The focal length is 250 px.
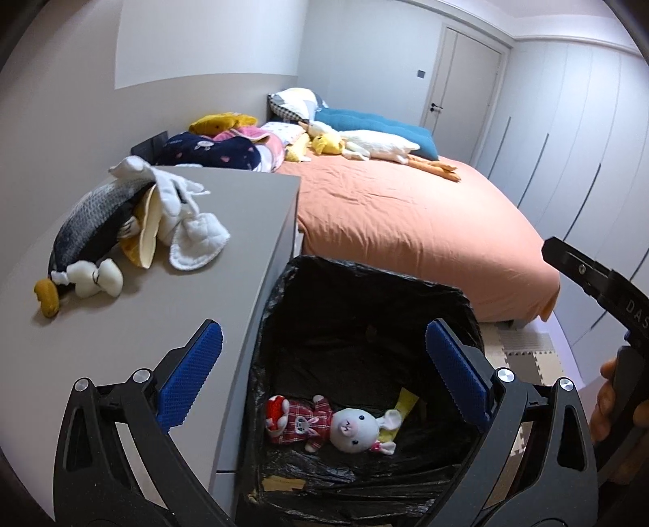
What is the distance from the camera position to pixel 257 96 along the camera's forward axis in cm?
132.6

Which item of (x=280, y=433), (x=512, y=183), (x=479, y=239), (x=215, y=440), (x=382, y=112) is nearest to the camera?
(x=215, y=440)

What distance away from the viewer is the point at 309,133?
1599 mm

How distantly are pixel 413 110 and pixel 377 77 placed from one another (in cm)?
59.0

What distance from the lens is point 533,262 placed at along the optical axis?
3.163 ft

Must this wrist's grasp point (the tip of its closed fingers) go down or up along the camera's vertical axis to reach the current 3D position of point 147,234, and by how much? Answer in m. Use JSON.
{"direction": "up", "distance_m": 0.062}

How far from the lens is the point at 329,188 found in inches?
42.89

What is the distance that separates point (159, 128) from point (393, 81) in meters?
2.700

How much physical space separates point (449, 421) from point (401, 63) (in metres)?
3.167

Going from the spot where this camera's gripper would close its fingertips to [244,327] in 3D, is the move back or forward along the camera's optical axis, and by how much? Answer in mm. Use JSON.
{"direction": "forward", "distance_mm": 90}

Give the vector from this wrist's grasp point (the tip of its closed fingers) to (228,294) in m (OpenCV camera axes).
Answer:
(-0.102, 0.002, 0.115)

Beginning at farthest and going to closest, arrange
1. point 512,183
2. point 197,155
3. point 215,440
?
point 512,183 → point 197,155 → point 215,440

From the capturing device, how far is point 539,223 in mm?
1655

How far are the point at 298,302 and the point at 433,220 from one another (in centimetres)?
85.3

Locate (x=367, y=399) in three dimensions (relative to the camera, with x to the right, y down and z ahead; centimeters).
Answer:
(8.2, 27.6, 43.4)

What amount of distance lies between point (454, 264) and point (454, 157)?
2601 millimetres

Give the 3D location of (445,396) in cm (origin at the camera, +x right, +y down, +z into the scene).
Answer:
(22.0, 25.3, 37.2)

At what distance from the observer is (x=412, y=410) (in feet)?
1.365

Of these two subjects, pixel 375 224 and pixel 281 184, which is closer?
pixel 281 184

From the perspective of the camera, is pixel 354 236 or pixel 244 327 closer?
pixel 244 327

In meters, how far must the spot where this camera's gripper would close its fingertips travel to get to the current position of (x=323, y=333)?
0.369

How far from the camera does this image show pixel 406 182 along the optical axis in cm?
131.5

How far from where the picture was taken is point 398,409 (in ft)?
1.338

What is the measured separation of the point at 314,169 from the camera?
124.3 cm

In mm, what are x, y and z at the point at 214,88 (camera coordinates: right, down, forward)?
(-472, -718, 801)

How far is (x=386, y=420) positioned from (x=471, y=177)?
1907mm

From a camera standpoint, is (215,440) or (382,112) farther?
(382,112)
